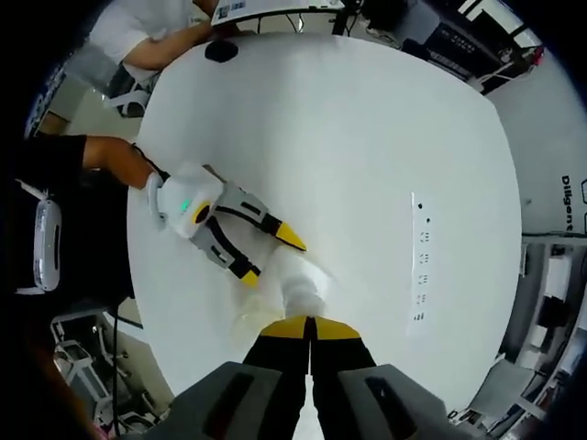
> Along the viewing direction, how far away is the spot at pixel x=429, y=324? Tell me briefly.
In this image, the depth of the spot at pixel x=429, y=324 is roughly 31.6 centimetres.
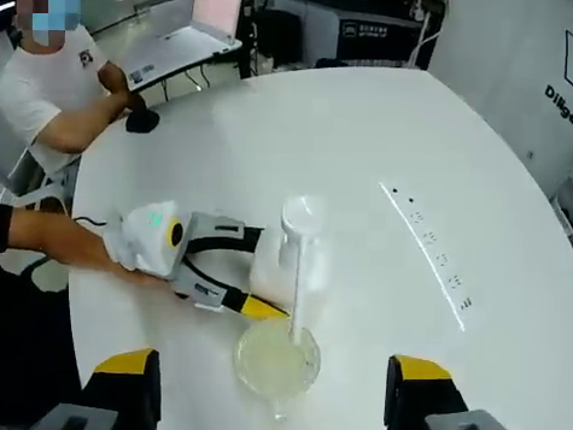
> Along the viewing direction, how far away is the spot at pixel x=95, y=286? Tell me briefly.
In this image, the depth of the spot at pixel x=95, y=286 is roughly 28.6 centimetres.
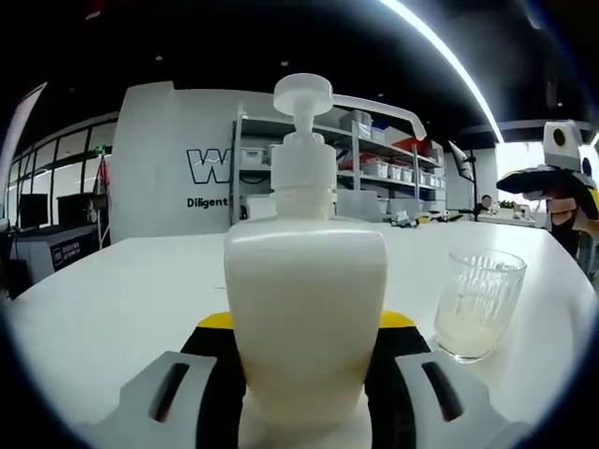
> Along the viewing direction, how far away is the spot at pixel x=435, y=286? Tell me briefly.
In this image, the depth of the spot at pixel x=435, y=286 is roughly 24.5 centimetres.
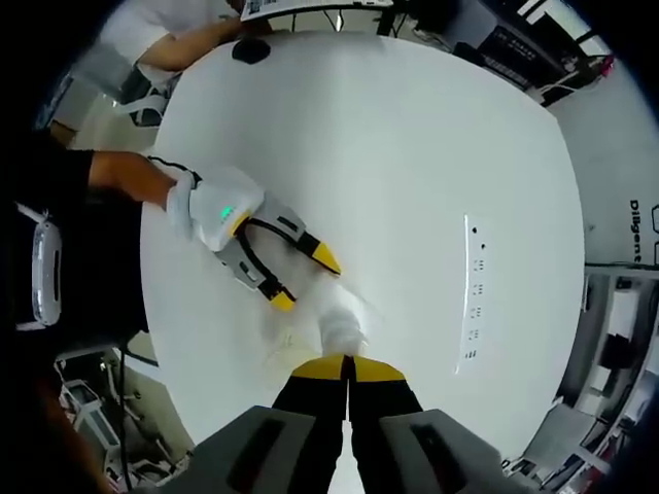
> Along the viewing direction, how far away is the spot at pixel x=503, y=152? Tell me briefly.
In this image, the depth of the spot at pixel x=503, y=152 is roughly 32.2 centimetres.
